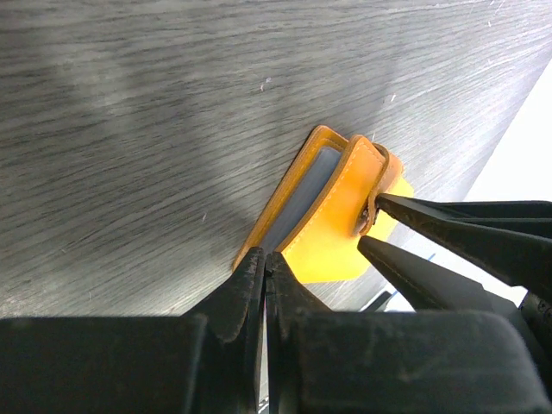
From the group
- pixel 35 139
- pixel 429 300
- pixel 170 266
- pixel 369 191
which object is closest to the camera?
pixel 35 139

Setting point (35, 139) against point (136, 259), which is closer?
point (35, 139)

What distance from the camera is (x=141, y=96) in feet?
0.275

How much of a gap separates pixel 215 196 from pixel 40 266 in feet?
0.178

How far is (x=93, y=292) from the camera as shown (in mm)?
108

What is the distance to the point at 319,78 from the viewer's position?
0.130 m

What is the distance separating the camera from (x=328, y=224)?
163mm

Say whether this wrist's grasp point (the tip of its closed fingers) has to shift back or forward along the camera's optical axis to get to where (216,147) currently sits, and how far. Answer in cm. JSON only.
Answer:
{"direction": "back", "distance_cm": 3.8}

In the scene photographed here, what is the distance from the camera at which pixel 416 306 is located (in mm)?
158

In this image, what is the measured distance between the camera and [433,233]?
154mm

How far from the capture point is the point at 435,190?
377 millimetres

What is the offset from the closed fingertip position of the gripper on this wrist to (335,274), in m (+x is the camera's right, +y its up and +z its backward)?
(0.038, -0.018, -0.056)

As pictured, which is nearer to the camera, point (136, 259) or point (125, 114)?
point (125, 114)

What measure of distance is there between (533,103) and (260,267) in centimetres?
50.6

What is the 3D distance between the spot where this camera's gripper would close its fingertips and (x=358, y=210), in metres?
0.056

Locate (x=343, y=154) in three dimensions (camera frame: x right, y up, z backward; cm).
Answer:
(2.6, 2.0, -14.5)

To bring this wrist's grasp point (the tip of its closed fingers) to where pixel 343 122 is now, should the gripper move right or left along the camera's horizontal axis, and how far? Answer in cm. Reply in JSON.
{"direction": "right", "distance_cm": 3.4}

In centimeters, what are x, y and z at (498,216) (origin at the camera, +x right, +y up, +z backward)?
(10.1, -0.5, -17.0)

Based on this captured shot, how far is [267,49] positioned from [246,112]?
0.019 m

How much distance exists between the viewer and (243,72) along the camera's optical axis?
4.03 inches

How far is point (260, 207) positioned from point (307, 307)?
70 mm

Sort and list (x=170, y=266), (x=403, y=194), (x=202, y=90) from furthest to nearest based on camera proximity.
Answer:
(x=403, y=194) > (x=170, y=266) > (x=202, y=90)

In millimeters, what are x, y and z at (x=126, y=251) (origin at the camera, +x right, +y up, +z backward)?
(-44, -13, -108)

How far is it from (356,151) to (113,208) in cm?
9.1

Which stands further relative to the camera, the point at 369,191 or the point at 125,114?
the point at 369,191

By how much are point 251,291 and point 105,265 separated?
4.4cm

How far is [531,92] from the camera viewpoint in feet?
1.529
